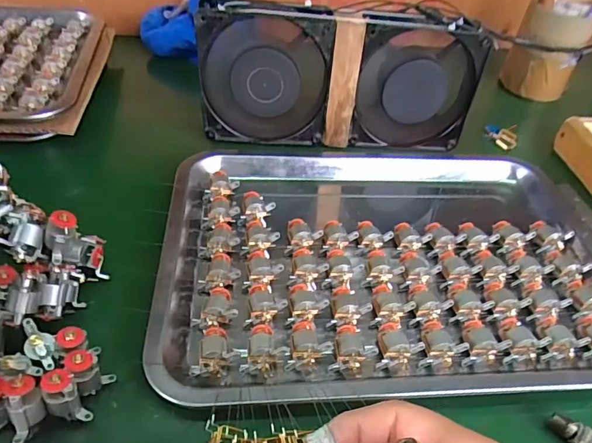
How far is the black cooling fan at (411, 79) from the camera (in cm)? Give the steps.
Opposite edges: (358, 78), (475, 95)
Actual span ~ 11.7 cm
Apparent span = sqrt((475 - 358)**2 + (95 - 78)**2) = 118 px
Focal length ~ 460 px
Depth = focal length * actual span / apparent span = 460 * 11.7 / 118 = 45.6 cm
